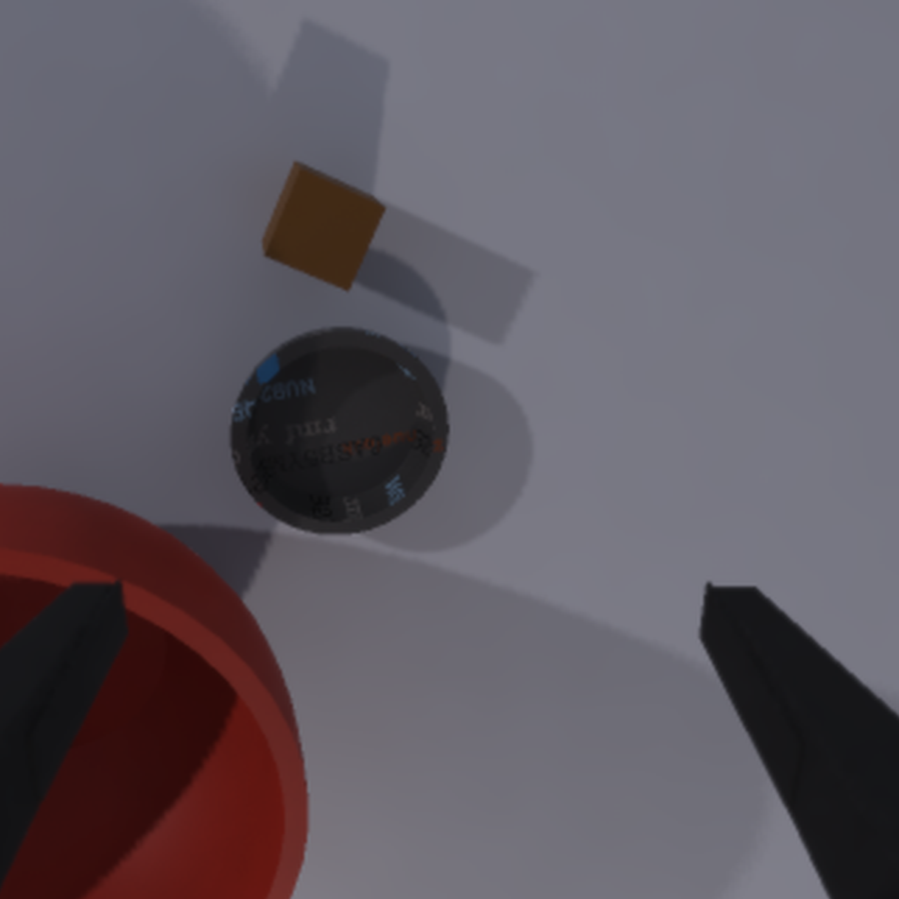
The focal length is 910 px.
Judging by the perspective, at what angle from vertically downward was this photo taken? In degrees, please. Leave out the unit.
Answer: 26
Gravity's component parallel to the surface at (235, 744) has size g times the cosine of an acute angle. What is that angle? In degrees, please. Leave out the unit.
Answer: 28
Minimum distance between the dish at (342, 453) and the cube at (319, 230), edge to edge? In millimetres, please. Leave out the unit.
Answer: 11
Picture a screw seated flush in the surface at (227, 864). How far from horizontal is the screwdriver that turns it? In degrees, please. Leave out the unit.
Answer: 10
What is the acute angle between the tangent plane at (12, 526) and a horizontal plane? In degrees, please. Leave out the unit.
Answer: 87
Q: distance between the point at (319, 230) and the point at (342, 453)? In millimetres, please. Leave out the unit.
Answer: 61
